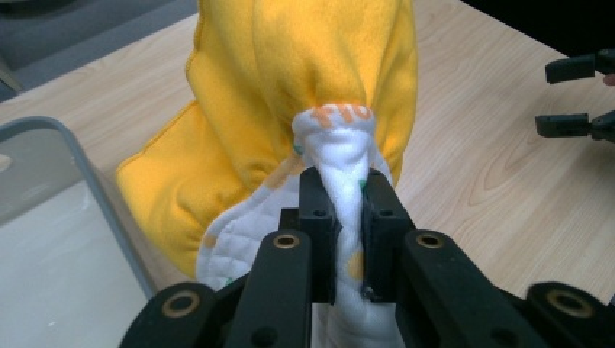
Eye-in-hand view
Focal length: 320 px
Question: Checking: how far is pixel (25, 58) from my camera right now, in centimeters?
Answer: 125.2 centimeters

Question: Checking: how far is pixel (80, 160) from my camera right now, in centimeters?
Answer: 24.2 centimeters

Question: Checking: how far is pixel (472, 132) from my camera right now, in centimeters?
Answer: 36.4 centimeters

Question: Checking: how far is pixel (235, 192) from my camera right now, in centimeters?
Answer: 14.2 centimeters

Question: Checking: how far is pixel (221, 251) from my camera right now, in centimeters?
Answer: 12.8 centimeters

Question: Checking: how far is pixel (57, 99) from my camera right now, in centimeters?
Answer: 39.1 centimeters

